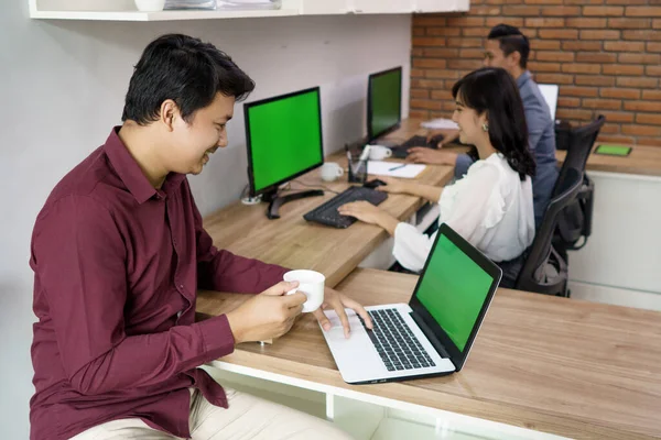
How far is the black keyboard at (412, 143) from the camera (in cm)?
365.8
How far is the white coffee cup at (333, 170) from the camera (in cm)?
297.9
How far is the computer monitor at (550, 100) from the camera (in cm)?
414.8
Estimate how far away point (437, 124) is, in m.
4.27
